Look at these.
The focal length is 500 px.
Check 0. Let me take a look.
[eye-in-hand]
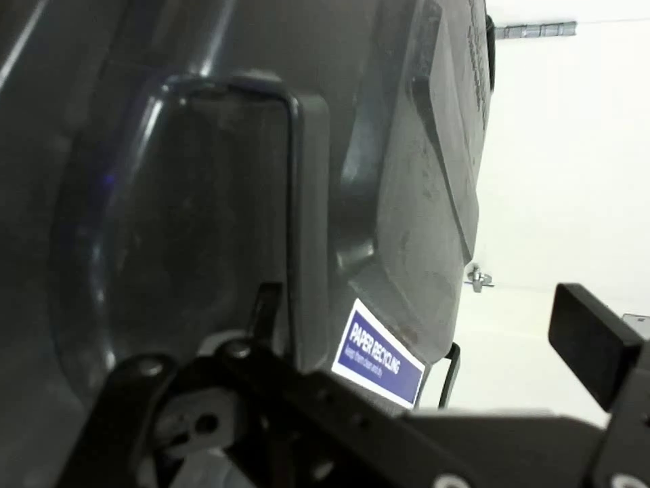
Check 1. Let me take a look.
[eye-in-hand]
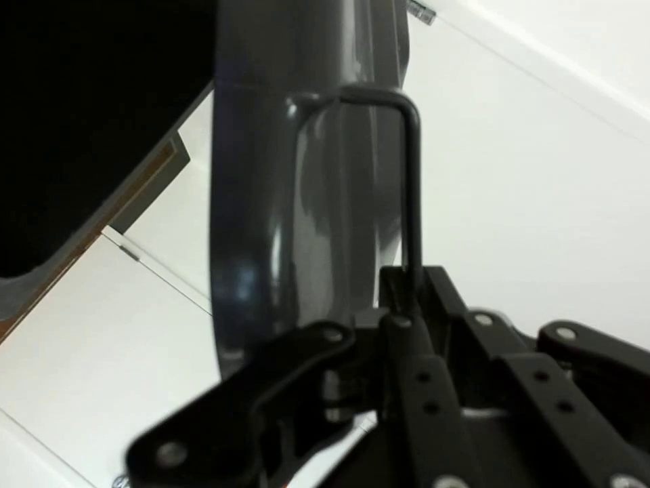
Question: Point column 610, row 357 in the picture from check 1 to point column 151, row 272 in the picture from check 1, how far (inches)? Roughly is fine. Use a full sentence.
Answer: The distance from point column 610, row 357 in the picture from check 1 to point column 151, row 272 in the picture from check 1 is 112 in.

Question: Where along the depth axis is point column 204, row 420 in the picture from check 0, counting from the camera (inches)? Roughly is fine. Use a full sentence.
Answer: Along the camera's viewing axis, point column 204, row 420 in the picture from check 0 is 4 in out.

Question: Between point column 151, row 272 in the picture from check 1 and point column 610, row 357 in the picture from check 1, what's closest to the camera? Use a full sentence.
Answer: Between point column 151, row 272 in the picture from check 1 and point column 610, row 357 in the picture from check 1, the one closer to the camera is point column 610, row 357 in the picture from check 1.

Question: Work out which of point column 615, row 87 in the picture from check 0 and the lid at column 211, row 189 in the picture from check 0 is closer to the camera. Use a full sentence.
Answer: Between point column 615, row 87 in the picture from check 0 and the lid at column 211, row 189 in the picture from check 0, the one more in the foreground is the lid at column 211, row 189 in the picture from check 0.

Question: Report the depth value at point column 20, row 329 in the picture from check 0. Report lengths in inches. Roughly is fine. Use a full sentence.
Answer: The z-distance from the camera to point column 20, row 329 in the picture from check 0 is 5 in.

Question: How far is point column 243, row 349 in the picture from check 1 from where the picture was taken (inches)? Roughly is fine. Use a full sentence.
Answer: The distance between the camera and point column 243, row 349 in the picture from check 1 comes out to 5 in.

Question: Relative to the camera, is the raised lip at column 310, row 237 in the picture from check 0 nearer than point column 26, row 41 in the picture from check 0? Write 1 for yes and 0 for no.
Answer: 0

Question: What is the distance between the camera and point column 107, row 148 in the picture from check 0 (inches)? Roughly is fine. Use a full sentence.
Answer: Point column 107, row 148 in the picture from check 0 sits 5 in from the camera.

